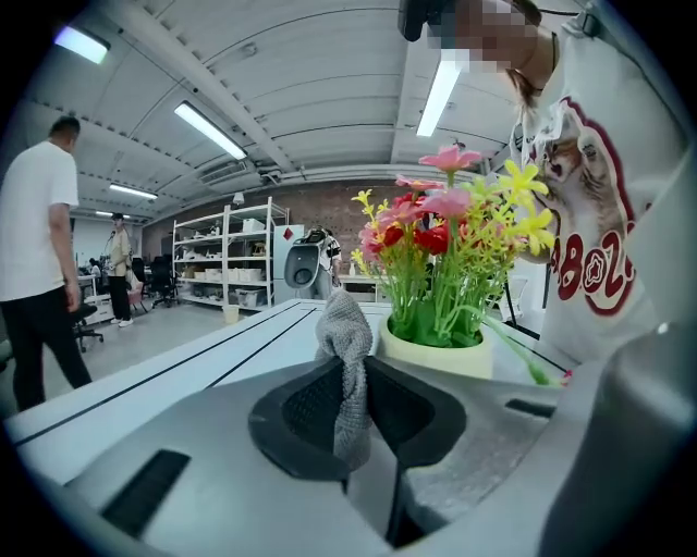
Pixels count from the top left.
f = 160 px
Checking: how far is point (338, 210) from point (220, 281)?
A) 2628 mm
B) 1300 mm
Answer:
A
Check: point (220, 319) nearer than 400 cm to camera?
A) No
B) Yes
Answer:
B
